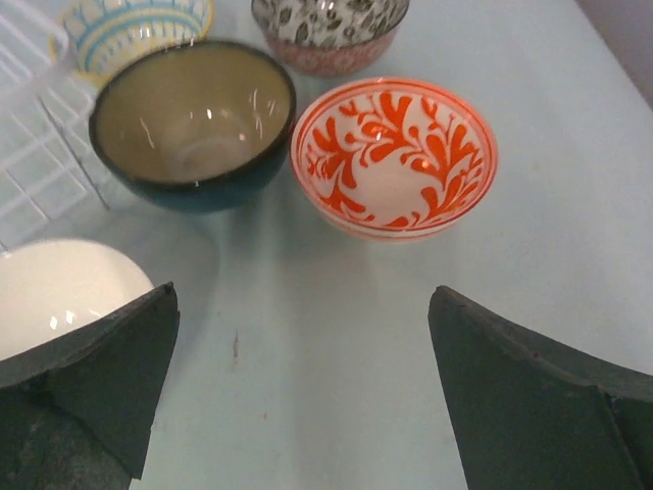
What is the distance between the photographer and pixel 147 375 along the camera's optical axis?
11.8cm

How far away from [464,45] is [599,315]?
0.249m

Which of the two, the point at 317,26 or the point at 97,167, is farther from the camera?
the point at 317,26

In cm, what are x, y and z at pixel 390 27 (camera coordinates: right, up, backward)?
(4.4, 15.3, -31.1)

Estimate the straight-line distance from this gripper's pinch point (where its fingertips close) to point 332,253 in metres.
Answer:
0.131

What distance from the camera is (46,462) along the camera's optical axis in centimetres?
7.1

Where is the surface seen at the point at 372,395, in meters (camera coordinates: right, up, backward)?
(0.024, -0.080, -0.235)

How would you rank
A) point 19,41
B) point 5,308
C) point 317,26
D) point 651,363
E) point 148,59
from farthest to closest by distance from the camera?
point 19,41, point 317,26, point 148,59, point 651,363, point 5,308

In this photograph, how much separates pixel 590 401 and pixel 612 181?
0.294 meters

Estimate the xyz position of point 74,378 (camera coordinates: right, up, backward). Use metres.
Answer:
(-0.048, -0.025, -0.080)

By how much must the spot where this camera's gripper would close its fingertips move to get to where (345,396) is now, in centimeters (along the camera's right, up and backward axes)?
(1.8, -6.4, -8.6)

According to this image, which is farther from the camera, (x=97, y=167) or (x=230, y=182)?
(x=97, y=167)

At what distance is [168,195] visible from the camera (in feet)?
0.757

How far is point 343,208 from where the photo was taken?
28.0 cm

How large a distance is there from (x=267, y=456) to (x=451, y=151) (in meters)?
0.201

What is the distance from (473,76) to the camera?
0.363m

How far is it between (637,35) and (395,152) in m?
0.293

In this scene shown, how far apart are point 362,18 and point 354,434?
30.6cm

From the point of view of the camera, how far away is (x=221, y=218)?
29.3 centimetres

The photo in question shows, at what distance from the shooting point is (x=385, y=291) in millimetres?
266

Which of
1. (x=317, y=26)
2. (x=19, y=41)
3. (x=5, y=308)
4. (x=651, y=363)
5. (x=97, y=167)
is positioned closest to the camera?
(x=5, y=308)

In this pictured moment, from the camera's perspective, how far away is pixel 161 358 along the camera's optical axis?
0.130 m

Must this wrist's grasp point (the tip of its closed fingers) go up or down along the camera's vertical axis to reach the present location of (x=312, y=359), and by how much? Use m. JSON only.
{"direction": "down", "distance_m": 0.047}

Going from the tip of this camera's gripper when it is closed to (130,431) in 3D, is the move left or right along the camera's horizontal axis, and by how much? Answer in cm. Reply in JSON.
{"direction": "left", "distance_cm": 4.0}

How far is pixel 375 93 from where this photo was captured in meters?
0.279

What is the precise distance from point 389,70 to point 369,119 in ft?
0.342

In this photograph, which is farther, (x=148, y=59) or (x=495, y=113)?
(x=495, y=113)
